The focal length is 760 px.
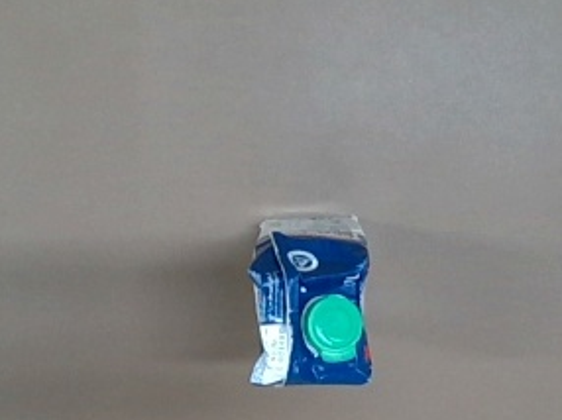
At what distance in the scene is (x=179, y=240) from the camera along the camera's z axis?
1.965ft

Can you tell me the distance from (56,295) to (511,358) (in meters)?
0.368

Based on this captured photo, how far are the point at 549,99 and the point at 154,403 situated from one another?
0.390 meters

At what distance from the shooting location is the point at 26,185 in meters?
0.600

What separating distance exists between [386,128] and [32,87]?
26.9 centimetres

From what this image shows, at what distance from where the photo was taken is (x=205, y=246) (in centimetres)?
59.9

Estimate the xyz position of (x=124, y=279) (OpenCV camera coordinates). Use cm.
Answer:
(-12.3, 5.6, 60.3)

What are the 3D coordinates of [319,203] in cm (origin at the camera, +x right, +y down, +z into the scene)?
(3.0, -0.4, 59.3)

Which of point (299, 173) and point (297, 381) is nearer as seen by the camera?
point (297, 381)

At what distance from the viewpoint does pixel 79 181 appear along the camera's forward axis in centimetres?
59.9

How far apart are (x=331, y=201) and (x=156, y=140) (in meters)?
0.141

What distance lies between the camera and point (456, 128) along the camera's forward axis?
58.5 centimetres

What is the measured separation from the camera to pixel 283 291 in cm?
39.5

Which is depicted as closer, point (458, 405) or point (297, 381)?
point (297, 381)

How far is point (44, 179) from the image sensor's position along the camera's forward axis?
0.599m

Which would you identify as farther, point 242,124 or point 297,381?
point 242,124

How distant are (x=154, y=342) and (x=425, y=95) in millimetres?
286

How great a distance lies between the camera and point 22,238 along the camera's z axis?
60.3 cm

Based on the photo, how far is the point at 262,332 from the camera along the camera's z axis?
39.8 cm

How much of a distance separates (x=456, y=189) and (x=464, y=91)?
7.3 centimetres

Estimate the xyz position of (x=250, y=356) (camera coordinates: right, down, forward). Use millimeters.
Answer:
(-24, 118, 604)
